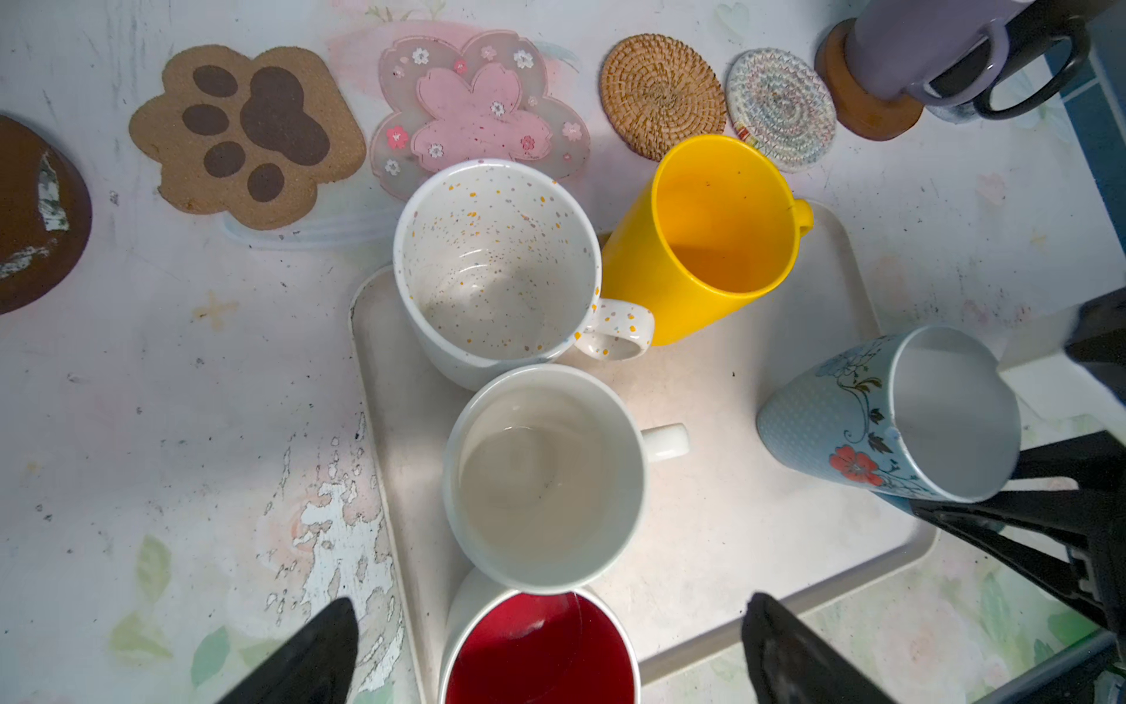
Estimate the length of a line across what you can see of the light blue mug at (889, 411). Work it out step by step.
Real size ≈ 7.7 cm
Endpoints: (884, 492), (894, 336)
Size in the image = √((894 − 884)² + (492 − 336)²) = 156 px
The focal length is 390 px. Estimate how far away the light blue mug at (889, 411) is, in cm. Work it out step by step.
Distance from the camera = focal length × real size ÷ size in the image = 390 × 7.7 ÷ 156 = 19.2 cm
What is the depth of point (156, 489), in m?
0.21
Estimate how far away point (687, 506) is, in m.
0.27
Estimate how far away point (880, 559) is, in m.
0.29
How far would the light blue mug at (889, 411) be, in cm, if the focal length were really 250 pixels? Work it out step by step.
Distance from the camera = focal length × real size ÷ size in the image = 250 × 7.7 ÷ 156 = 12.3 cm
